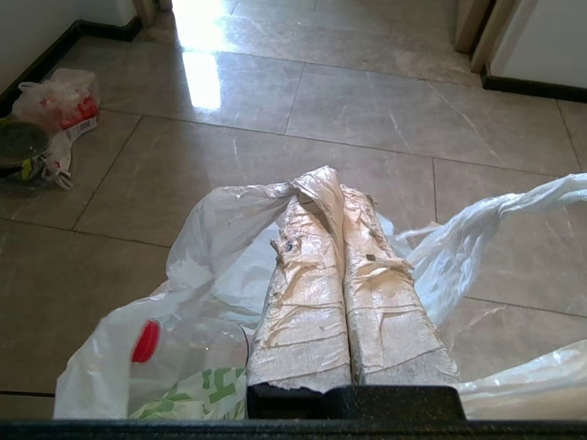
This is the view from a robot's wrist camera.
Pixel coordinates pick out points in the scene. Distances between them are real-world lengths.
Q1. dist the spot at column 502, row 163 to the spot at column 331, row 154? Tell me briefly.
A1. Close to 464 millimeters.

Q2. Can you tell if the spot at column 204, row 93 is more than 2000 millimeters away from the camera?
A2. no

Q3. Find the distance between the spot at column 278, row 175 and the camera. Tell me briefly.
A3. About 1009 millimeters.

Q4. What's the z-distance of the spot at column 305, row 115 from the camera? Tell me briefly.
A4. Depth: 1150 millimeters.

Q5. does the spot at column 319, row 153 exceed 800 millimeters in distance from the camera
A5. yes

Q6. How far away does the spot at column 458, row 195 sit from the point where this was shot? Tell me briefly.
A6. I'd say 986 millimeters.

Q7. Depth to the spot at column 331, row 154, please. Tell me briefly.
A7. 1054 millimeters, roughly.

